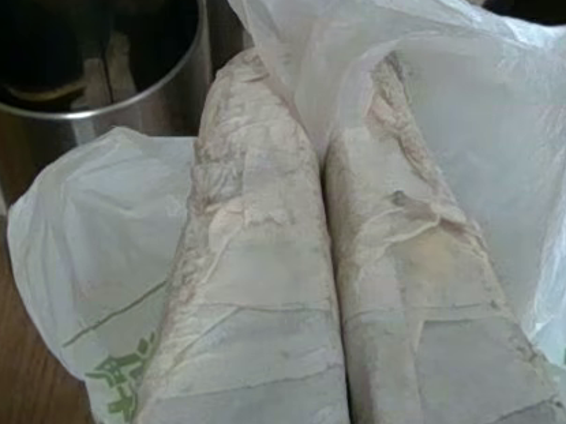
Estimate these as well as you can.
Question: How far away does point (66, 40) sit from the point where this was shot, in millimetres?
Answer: Roughly 767 millimetres.

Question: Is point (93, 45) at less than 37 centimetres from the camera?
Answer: No

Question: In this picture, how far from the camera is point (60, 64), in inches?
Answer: About 30.8 inches.

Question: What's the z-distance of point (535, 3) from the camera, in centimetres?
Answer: The camera is 67.1 centimetres from point (535, 3).

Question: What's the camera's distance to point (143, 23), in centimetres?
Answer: Roughly 75.1 centimetres from the viewpoint.

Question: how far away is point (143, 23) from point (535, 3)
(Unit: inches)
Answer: Around 12.7 inches, point to point.

